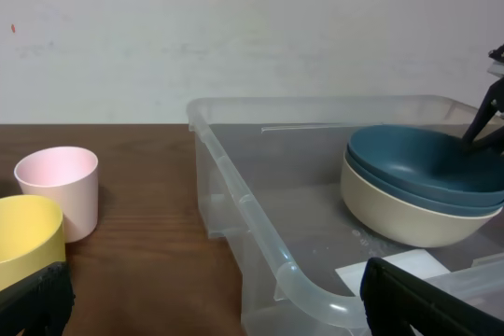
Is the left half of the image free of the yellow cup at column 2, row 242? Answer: No.
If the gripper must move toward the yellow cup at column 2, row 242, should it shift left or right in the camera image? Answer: Left.
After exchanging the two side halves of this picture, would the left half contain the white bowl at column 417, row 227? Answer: Yes.
